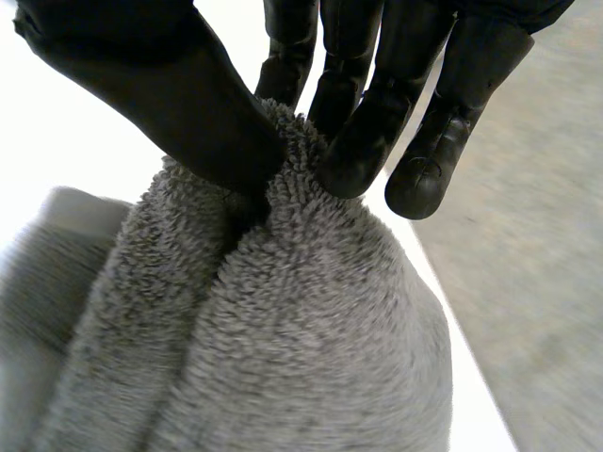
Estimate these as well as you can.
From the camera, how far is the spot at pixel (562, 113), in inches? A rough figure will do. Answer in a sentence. It's about 24 inches away.
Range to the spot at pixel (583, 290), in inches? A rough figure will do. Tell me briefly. About 21 inches.
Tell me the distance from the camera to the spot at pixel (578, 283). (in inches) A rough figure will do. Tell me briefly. 21 inches from the camera.
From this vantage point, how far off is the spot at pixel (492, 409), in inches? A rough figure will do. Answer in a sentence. I'd estimate 21 inches.
